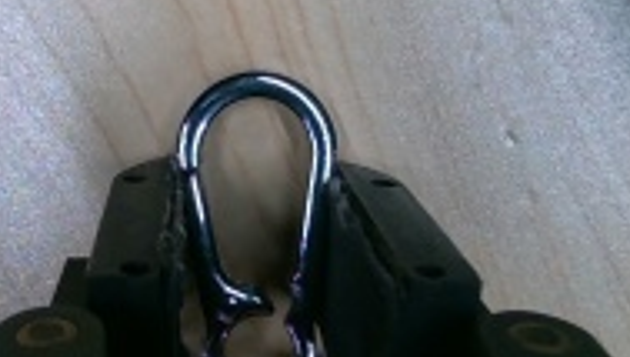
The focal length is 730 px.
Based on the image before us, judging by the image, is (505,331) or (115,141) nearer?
(505,331)

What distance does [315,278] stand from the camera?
0.304 feet

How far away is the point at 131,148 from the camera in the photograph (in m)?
0.101

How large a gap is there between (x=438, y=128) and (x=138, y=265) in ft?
0.172

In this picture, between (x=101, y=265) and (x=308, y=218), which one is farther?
(x=308, y=218)

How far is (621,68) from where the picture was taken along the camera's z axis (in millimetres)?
109

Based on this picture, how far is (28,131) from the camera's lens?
0.098m

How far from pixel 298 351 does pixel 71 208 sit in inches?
1.51

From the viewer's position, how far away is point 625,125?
11.1 centimetres

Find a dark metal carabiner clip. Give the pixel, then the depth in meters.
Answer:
[255,188], 0.097 meters

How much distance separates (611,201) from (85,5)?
81 millimetres

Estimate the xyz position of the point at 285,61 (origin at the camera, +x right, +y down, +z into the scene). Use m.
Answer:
(-0.005, -0.016, 0.101)

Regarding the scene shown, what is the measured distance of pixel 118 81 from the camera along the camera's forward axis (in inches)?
3.84

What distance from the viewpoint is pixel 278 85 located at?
0.100m

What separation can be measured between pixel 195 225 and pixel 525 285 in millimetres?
53

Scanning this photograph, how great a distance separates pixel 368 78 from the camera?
0.103m

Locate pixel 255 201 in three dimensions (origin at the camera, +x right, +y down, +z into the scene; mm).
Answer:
(-8, 3, 96)
